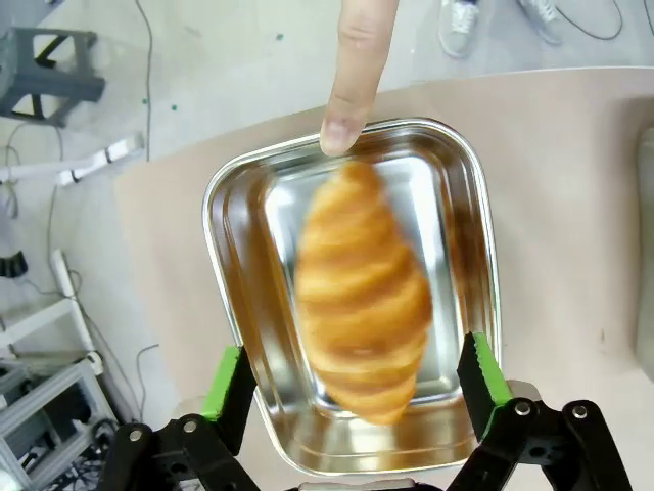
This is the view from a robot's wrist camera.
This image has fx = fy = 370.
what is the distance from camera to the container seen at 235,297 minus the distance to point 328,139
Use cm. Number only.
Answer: 3.9
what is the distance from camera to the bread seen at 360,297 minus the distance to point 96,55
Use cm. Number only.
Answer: -99.8
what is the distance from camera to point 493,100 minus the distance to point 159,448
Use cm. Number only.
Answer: 8.9
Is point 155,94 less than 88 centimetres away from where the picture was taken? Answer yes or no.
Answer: no
